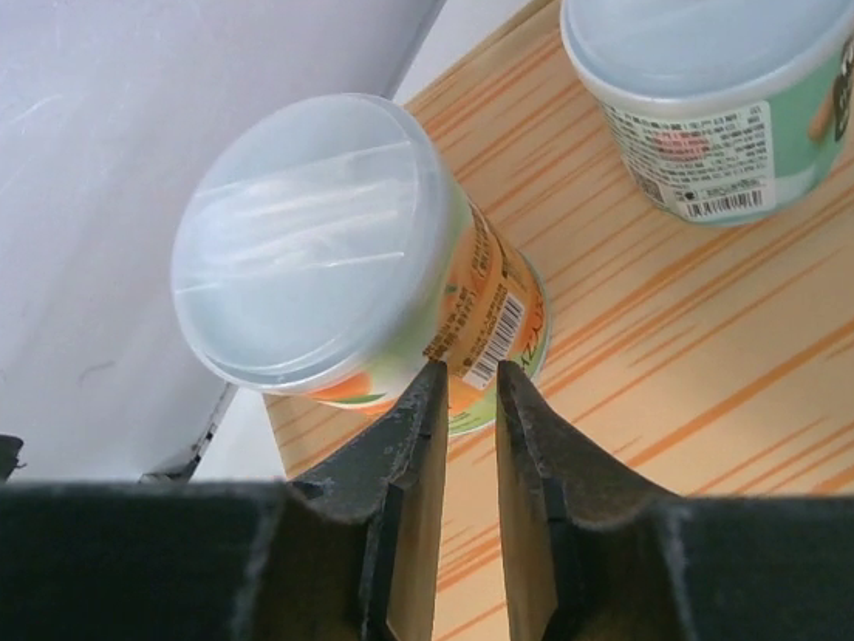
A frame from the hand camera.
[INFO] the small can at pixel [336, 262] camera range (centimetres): 13
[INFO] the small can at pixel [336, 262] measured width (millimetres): 71
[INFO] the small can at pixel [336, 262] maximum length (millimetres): 106
